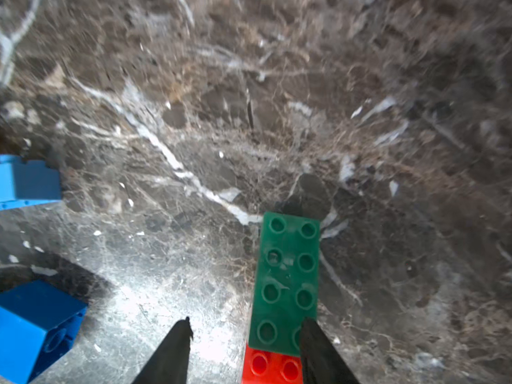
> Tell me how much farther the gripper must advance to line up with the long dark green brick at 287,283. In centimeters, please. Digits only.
2.3
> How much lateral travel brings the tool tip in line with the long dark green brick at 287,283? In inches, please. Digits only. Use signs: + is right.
0.9
